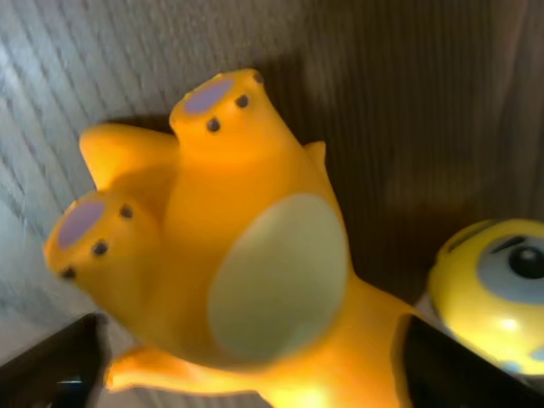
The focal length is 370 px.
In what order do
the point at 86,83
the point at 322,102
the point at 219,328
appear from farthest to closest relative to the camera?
the point at 322,102, the point at 86,83, the point at 219,328

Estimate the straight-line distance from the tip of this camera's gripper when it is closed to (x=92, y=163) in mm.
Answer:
67

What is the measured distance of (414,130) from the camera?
0.494ft

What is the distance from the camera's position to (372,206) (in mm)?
160

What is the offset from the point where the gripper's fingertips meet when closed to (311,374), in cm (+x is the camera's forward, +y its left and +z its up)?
(1.2, -1.9, -1.5)

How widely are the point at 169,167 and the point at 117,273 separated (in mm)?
31

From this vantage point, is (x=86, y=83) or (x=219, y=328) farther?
(x=86, y=83)

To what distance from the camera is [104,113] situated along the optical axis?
12.2 cm

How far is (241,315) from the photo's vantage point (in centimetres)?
7.8

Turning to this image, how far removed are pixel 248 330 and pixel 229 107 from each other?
48mm

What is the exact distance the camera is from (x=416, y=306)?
189 millimetres

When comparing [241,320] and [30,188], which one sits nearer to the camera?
[241,320]

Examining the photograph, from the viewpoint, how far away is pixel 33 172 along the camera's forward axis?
124mm

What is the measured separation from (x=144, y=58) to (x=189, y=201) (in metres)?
0.065

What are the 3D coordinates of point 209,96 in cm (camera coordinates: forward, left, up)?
(8.3, 1.4, 2.4)

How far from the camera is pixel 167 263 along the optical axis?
2.98 inches

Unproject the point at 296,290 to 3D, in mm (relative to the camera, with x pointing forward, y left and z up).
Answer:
(84, -5, -20)

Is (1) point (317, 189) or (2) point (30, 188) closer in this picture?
(1) point (317, 189)

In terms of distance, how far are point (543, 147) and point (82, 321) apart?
19.0cm

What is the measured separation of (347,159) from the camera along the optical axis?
14.9 cm

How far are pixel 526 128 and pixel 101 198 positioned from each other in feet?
0.556

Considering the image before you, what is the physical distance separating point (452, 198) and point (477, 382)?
0.381 feet

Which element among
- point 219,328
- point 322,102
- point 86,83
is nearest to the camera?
point 219,328

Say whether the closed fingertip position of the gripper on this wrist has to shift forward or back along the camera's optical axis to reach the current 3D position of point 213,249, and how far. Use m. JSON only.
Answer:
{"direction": "back", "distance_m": 0.019}

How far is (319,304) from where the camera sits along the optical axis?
0.291 feet

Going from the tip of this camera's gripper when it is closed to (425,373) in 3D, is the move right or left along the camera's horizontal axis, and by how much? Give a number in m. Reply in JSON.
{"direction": "right", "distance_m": 0.042}

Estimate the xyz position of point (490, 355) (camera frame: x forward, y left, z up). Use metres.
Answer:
(0.138, -0.079, -0.055)
